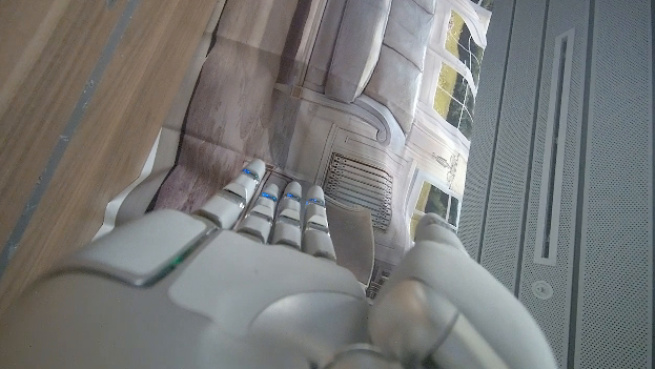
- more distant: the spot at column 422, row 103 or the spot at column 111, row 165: The spot at column 422, row 103
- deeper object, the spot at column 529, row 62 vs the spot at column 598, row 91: The spot at column 529, row 62
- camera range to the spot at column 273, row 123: 58.2 cm
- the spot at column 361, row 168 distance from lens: 58.0 cm
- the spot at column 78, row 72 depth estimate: 23.5 cm
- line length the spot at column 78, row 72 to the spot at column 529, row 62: 201.9 cm
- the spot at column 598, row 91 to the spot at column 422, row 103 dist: 112.4 cm
